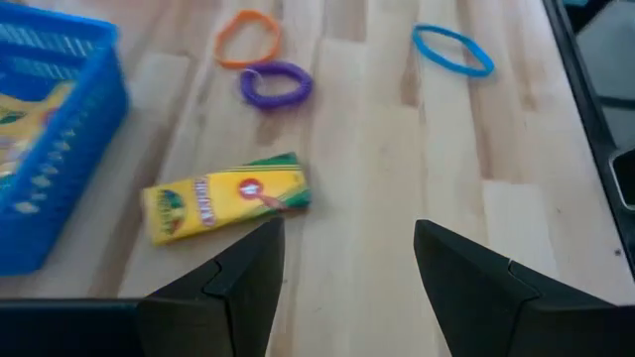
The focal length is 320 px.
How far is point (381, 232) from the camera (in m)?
0.206
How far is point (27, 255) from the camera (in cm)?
16.6
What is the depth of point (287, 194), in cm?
19.8
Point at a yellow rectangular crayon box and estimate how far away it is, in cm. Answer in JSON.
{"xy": [194, 204], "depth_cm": 18.7}
